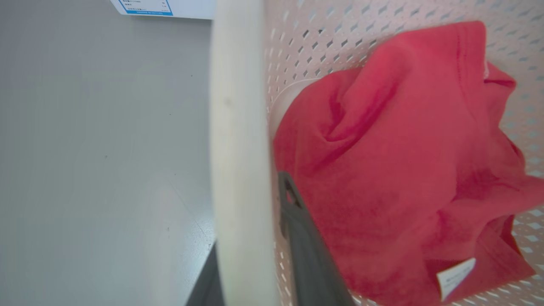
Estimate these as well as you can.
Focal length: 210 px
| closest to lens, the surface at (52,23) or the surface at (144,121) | The surface at (144,121) |
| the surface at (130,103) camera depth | 20.2 cm |
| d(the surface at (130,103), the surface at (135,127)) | 2.5 cm |
